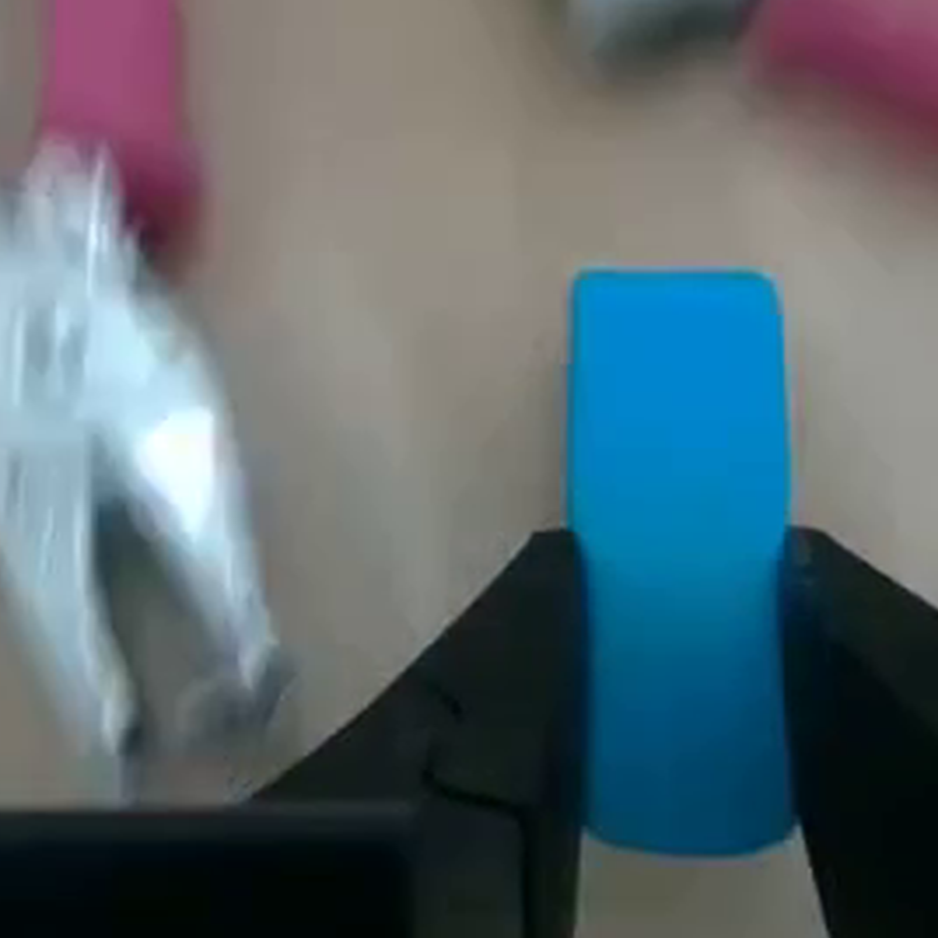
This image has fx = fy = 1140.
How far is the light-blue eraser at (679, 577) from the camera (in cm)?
10.1
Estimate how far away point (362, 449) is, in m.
0.130
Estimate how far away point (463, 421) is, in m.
0.133
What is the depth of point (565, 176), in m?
0.148
